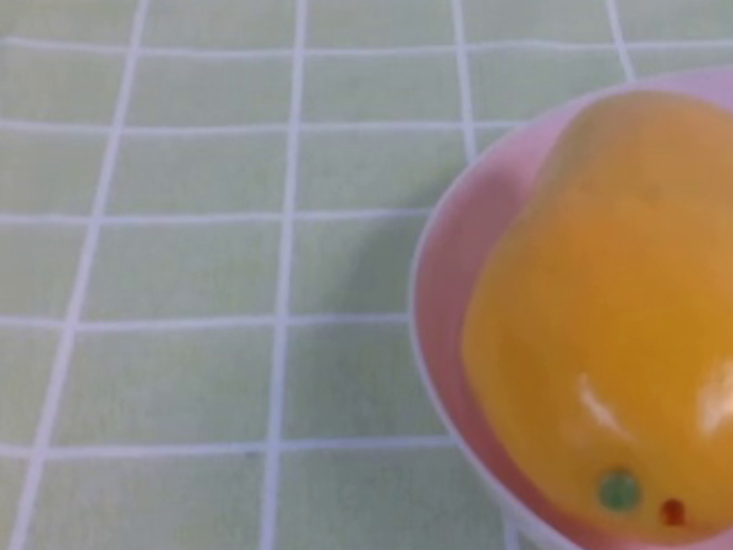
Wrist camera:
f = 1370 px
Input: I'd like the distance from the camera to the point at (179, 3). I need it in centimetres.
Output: About 43.3 centimeters.
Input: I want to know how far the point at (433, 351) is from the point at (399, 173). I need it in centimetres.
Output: About 8.4 centimeters.
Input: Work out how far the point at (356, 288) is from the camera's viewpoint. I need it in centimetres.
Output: About 32.5 centimeters.
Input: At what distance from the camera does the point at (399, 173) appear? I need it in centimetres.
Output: About 36.0 centimeters.
